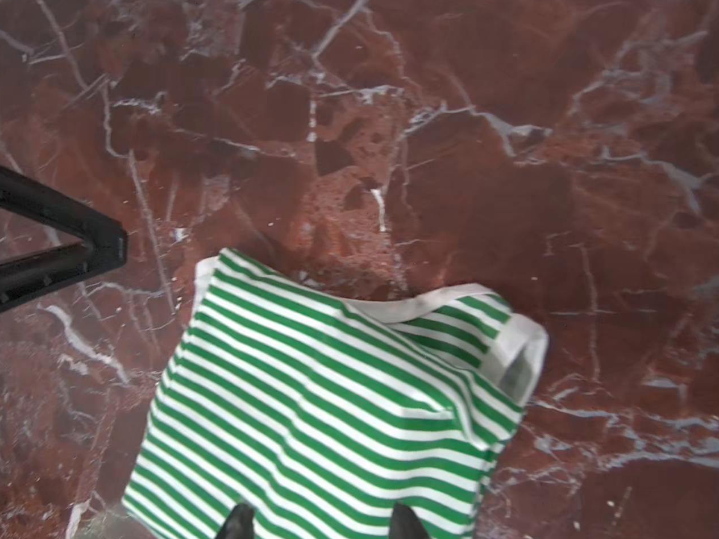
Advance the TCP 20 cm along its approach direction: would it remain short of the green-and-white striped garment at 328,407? No.
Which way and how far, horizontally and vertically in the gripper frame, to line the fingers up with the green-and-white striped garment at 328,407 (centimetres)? Right 0.7 cm and down 4.1 cm.
